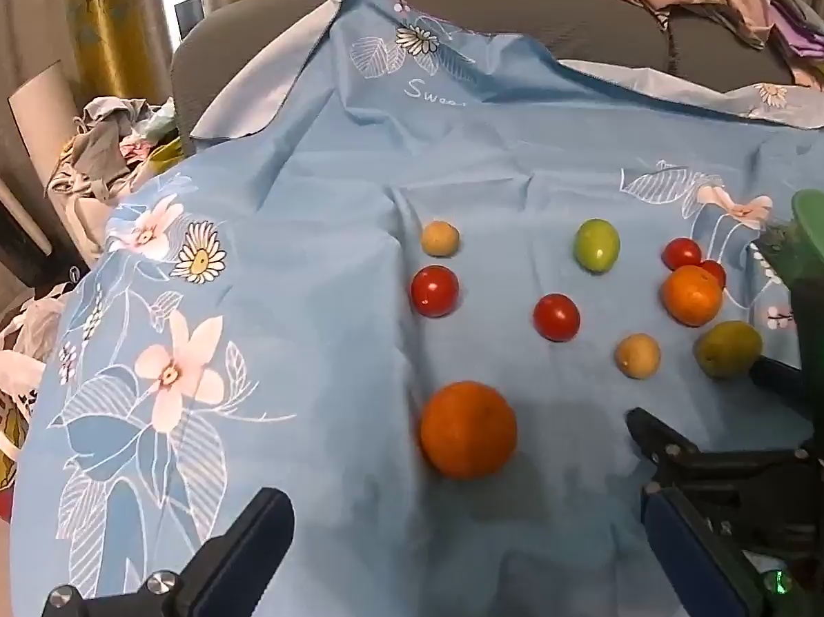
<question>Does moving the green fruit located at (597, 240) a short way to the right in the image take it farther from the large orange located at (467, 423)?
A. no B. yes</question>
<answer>B</answer>
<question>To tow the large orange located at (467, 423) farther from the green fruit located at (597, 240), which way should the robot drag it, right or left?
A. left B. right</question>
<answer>A</answer>
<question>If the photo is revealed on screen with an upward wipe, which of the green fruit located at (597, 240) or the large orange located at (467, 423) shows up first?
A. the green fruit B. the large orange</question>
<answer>B</answer>
